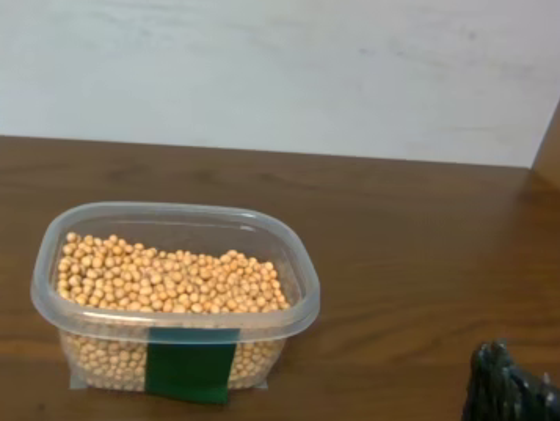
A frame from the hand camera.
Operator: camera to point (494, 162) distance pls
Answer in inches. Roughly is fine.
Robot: I'd say 29 inches.
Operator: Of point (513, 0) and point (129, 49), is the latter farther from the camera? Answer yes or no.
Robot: no
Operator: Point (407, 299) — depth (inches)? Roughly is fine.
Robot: Approximately 17 inches.
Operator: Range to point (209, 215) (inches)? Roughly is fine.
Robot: Its depth is about 14 inches.
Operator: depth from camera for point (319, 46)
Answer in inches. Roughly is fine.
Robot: The camera is 24 inches from point (319, 46).
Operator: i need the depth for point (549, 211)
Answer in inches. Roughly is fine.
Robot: Roughly 25 inches.
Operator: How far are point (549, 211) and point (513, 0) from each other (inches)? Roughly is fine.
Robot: About 10 inches apart.
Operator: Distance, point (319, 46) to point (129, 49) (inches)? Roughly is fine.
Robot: About 8 inches, straight-line.
